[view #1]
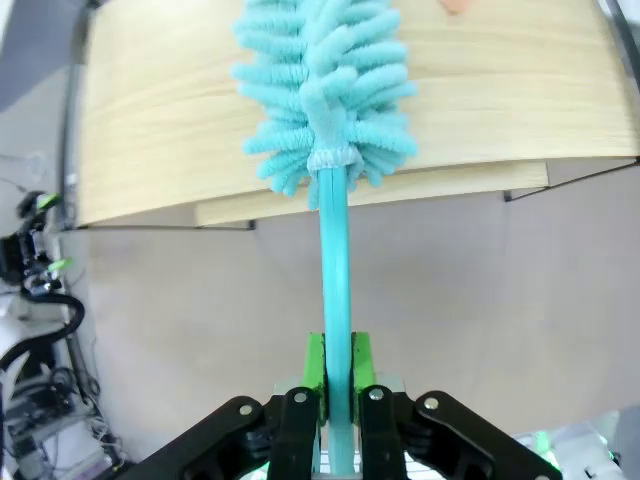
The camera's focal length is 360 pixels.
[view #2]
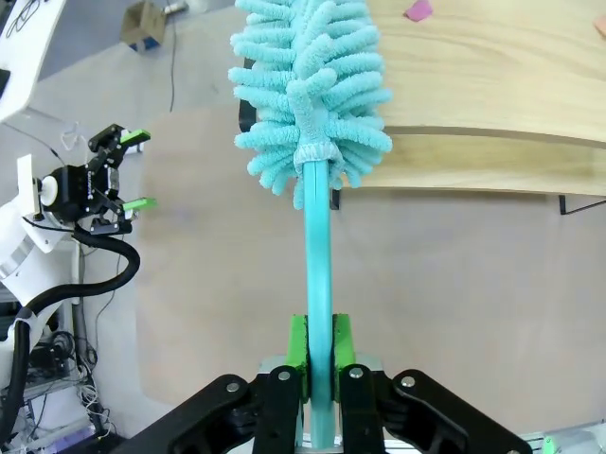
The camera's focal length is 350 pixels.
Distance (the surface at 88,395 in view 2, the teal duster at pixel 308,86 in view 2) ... 246 centimeters.
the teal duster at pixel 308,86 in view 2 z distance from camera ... 13 centimeters.
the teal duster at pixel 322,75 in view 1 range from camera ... 13 centimeters.
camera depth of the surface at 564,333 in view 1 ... 44 centimeters.
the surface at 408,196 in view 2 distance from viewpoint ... 51 centimeters.
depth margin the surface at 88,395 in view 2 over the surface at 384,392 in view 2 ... 175 centimeters.
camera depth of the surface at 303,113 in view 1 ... 13 centimeters.
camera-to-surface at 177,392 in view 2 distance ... 64 centimeters.
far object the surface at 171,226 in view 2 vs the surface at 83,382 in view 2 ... The surface at 83,382 in view 2.
